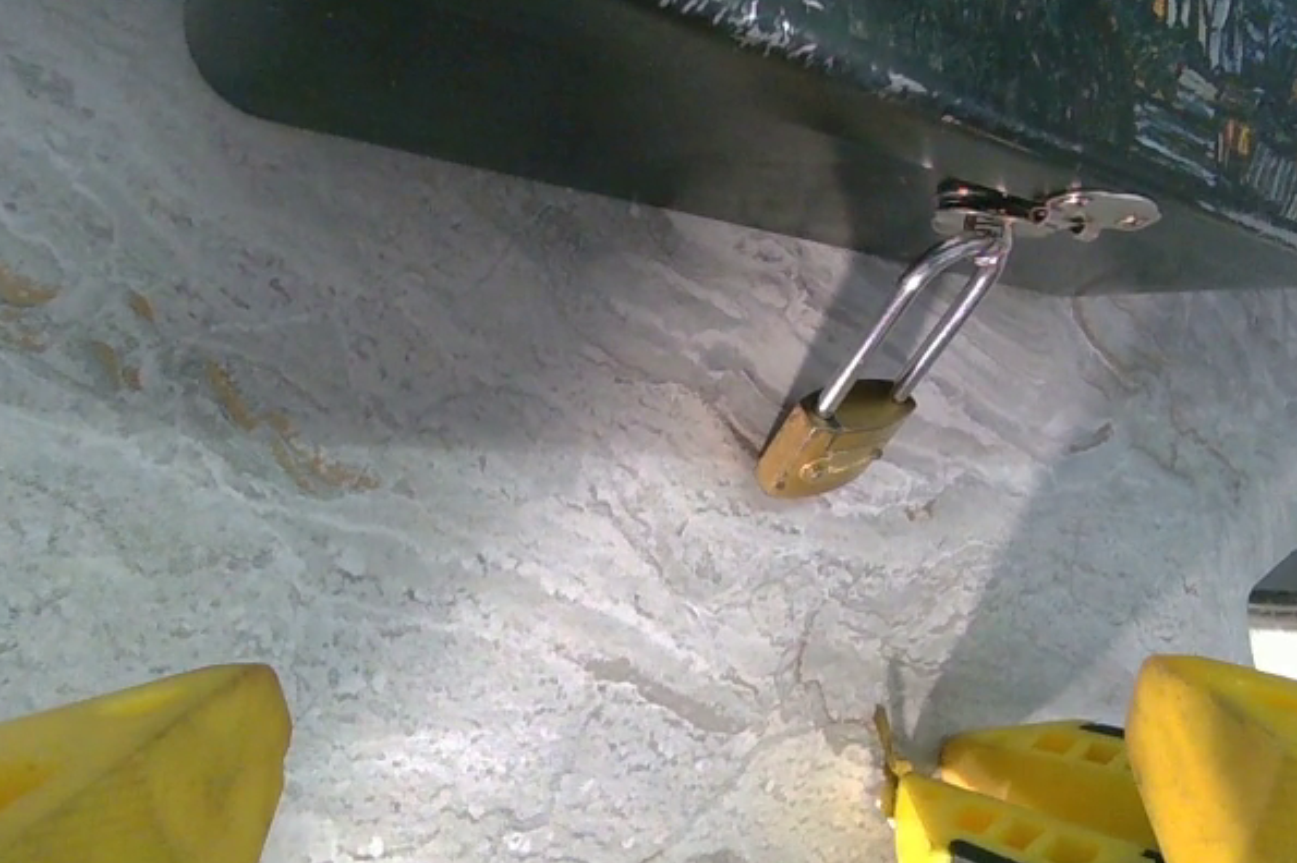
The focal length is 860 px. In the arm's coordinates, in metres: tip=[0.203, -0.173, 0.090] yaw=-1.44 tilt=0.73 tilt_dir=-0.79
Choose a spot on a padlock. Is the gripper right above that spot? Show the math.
Padlock: pixel (833, 445)
Where the gripper would land: (454, 569)
Error right in the image ≈ 0.072 m
Error up in the image ≈ 0.021 m
Image right, in the arm's axes = (cos(yaw), sin(yaw)) = (cos(-1.44), sin(-1.44)) = (0.130, -0.991)
Image up, in the arm's axes = (-sin(yaw), cos(yaw)) = (0.991, 0.130)
Move = error right × image right + error up × image up = 0.072 × (0.130, -0.991) + 0.021 × (0.991, 0.130) = (0.030, -0.069) m
New position = tip + move = (0.203, -0.173) + (0.030, -0.069) = (0.233, -0.242) m
Distance to move = √(0.030² + (-0.069)²) = 0.075 m
Lined up (within 0.02 m)? 0.075 ≥ 0.02, so no
